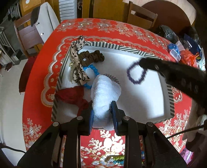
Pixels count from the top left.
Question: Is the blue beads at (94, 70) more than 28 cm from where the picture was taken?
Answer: no

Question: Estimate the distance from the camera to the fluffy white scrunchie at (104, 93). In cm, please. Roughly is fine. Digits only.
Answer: 11

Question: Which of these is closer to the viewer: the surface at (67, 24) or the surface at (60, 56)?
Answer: surface at (60, 56)

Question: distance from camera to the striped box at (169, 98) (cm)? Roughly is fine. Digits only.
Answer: 19

